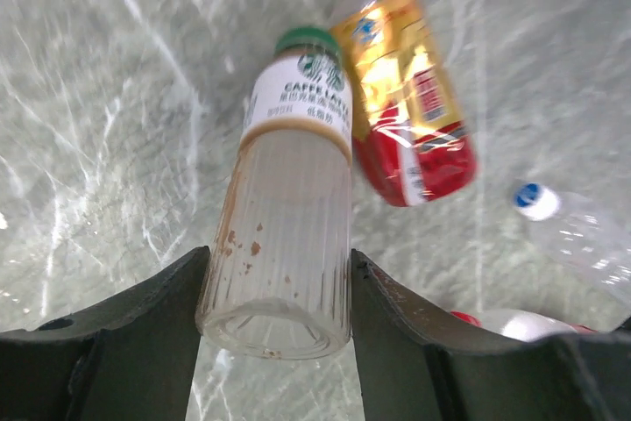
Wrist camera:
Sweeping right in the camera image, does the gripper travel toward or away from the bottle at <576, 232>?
Toward

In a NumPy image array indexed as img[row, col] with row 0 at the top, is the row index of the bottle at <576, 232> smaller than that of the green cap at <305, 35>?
No

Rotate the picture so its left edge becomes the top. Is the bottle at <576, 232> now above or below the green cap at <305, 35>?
Below

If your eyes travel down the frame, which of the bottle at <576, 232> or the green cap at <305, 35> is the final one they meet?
The bottle

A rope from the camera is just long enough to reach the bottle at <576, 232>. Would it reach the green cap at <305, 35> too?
Yes

